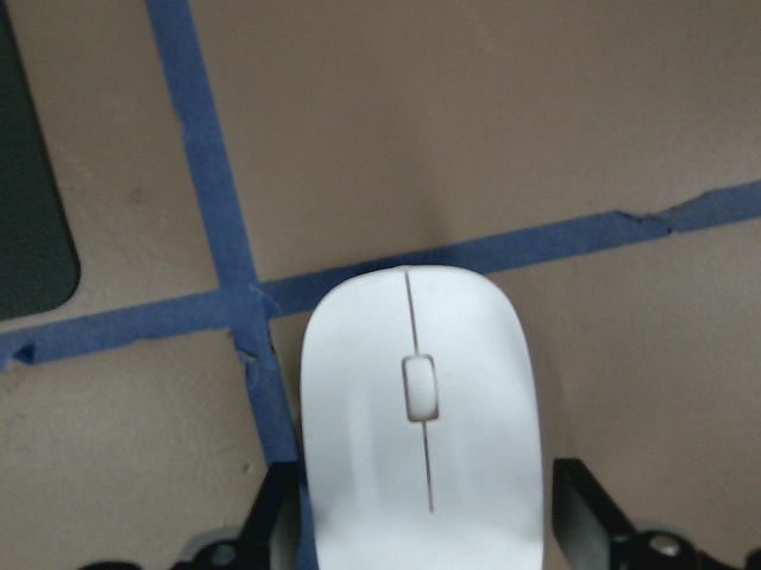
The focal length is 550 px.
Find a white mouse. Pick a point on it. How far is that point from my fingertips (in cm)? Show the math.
Where the fingertips would meet: at (423, 483), depth: about 16.0 cm
White mouse: at (423, 454), depth: about 13.2 cm
Forward = object depth - fingertip depth = 13.2 - 16.0 = -2.8 cm
Right of the fingertips: about -0.2 cm
Down from the fingertips: about -1.7 cm
Distance = sqrt(forward^2 + right^2 + down^2) = sqrt((-2.8)^2 + (-0.2)^2 + (-1.7)^2) = 3.3 cm
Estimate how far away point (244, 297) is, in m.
0.14
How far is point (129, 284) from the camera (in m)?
0.14
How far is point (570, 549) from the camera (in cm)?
13.6
